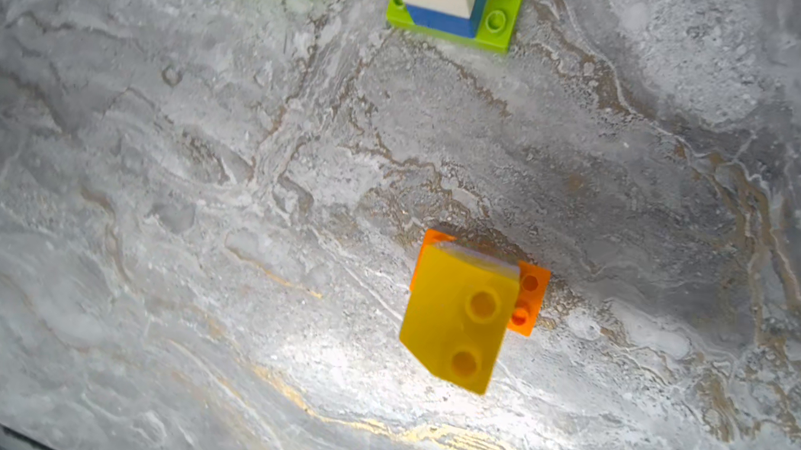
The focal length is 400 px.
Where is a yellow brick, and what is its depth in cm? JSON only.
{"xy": [463, 294], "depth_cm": 10.9}
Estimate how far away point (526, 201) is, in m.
0.20
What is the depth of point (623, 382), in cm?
19.3
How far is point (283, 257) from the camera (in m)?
0.23
